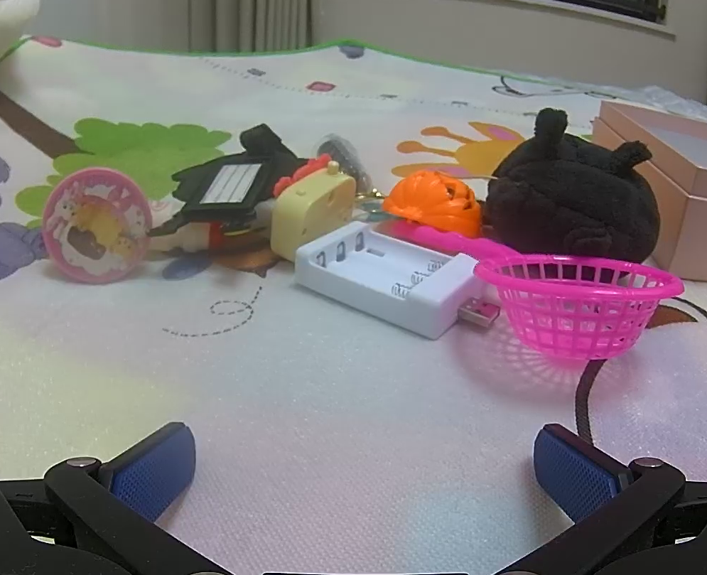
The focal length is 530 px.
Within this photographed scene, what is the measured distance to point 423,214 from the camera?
10.57 inches

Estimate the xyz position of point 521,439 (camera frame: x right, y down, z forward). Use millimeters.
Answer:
(53, 48, 159)

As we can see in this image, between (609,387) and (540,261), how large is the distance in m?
0.064

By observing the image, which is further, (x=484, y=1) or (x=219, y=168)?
(x=484, y=1)

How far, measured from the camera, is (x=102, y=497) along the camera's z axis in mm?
78

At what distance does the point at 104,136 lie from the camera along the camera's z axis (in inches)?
16.02

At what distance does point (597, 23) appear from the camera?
185.4cm

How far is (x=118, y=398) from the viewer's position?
0.170 metres

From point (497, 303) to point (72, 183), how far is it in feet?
0.664

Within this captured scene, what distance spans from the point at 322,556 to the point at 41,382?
0.400 feet

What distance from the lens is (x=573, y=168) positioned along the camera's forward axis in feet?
0.745

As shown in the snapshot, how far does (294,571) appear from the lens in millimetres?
117

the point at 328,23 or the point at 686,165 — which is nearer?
the point at 686,165

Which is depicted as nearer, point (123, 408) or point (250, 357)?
point (123, 408)

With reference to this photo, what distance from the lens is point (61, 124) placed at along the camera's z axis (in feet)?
1.275

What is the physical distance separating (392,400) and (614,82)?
2.282 metres

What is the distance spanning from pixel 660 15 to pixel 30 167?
2.429 meters

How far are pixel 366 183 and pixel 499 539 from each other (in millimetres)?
255

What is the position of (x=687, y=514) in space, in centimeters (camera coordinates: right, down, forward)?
(6.2, 4.2, 7.8)

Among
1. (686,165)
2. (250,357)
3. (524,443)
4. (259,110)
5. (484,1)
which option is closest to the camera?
(524,443)

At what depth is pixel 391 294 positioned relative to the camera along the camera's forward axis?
21.9 cm

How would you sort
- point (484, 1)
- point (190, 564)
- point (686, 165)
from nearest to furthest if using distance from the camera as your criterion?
1. point (190, 564)
2. point (686, 165)
3. point (484, 1)

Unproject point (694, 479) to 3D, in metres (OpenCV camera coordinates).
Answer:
(0.111, 0.062, 0.139)
